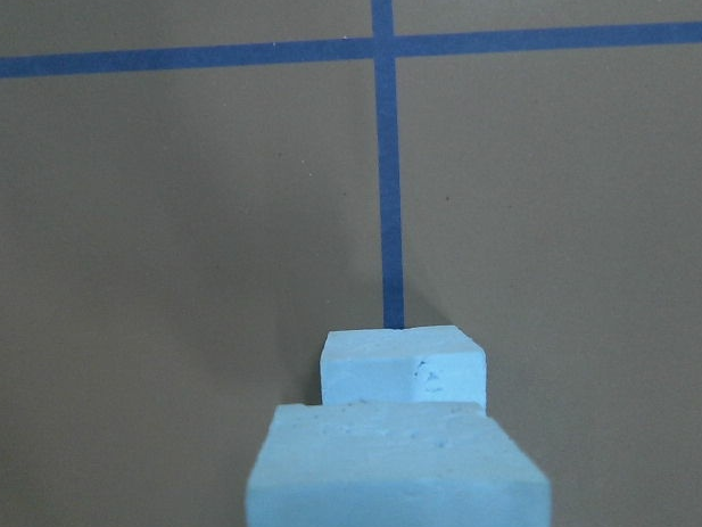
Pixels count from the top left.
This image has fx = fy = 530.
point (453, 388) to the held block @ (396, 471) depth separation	3.0in
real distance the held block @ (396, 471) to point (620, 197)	7.6in
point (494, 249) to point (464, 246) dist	0.6in
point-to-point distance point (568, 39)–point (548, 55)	0.5in
